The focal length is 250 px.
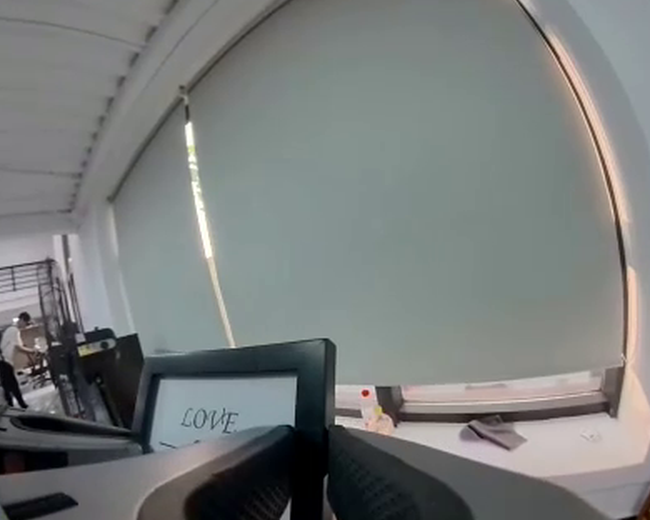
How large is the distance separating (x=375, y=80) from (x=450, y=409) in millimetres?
1552

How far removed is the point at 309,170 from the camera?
122.3 cm

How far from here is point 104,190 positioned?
256.8cm

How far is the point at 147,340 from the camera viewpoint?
2.347 meters

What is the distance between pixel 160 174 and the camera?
6.393ft

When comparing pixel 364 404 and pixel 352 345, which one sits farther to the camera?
pixel 352 345

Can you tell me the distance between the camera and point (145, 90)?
1655 mm

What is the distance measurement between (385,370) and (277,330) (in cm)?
63.7

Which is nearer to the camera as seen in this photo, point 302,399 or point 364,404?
point 302,399

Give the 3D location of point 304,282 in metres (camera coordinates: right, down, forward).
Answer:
(-0.105, 0.113, 1.266)

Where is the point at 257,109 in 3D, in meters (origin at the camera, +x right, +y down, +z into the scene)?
(-0.378, -0.891, 1.371)

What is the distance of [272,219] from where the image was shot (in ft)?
4.426

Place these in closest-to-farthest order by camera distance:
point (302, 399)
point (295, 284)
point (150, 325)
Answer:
point (302, 399), point (295, 284), point (150, 325)

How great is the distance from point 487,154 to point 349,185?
1.878ft

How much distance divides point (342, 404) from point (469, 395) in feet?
2.259

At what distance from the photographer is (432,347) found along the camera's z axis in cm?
97.2

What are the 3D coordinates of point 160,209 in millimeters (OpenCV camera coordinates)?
(-1415, -482, 1964)

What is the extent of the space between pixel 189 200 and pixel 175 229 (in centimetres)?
29.0

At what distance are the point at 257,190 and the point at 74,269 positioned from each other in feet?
14.794

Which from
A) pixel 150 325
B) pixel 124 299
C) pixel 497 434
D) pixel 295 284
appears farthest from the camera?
pixel 124 299

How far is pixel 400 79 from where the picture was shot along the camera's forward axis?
3.235 ft

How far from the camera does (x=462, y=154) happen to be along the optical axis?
2.942 feet
